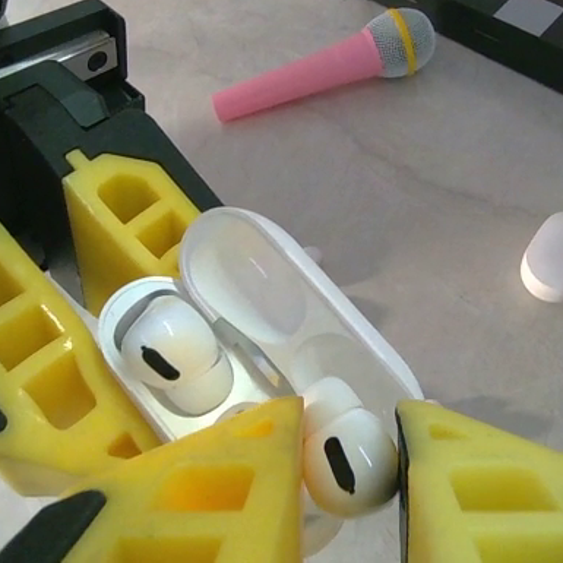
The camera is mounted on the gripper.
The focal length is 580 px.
Which one is less deep in the scene, the pink microphone or the earbud @ (171, 351)? Tell me briefly. -> It's the earbud.
Determine the physical width of the earbud @ (171, 351). (in millimetres) Tell me briefly. -> Roughly 14 millimeters.
What's the biggest dimension of the earbud @ (171, 351) (millimetres)? Tell me briefly. -> Around 22 millimeters, longest side.
For the log: distance between the pink microphone @ (394, 47) and the earbud @ (171, 351) (millimetres)? Tell me briefly. -> The distance is about 366 millimeters.
